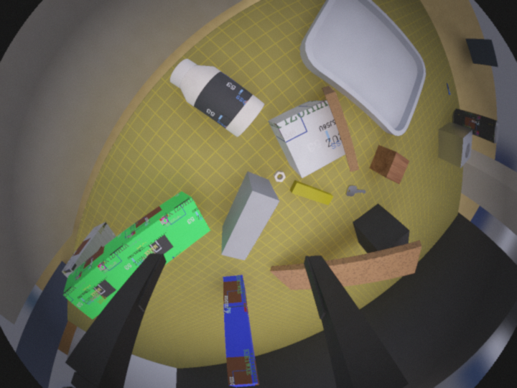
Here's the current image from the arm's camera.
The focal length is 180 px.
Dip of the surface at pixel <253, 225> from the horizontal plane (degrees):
0
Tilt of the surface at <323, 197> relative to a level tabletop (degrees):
1
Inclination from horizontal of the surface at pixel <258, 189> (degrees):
89
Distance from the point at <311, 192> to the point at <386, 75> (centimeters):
22.2
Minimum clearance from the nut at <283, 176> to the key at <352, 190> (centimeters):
11.0
